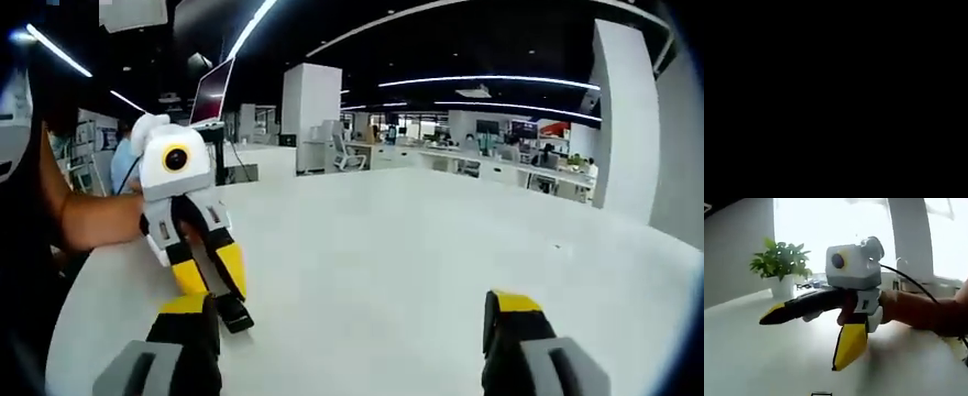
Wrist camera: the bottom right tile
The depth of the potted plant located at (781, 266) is 0.8 m.
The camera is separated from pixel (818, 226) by 2.3 m.
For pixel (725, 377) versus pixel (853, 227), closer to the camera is pixel (725, 377).
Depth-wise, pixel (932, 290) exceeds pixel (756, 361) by 1.9 m.
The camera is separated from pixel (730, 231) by 2.2 m.
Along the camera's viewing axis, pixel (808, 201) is 2.2 m out.
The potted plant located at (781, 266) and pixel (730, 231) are 2.2 m apart.
